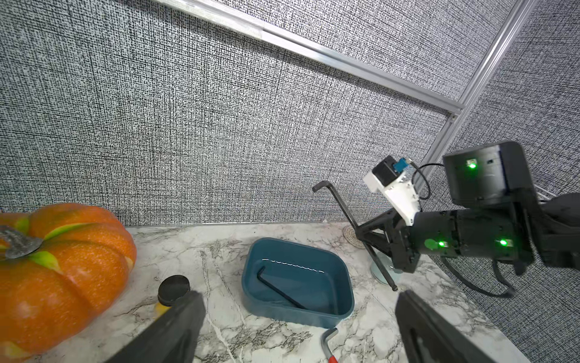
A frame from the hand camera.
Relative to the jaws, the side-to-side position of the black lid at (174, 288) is 18.8 cm left.
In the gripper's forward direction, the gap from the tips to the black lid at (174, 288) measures 14.9 cm.
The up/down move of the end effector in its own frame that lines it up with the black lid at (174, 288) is 18.6 cm down.
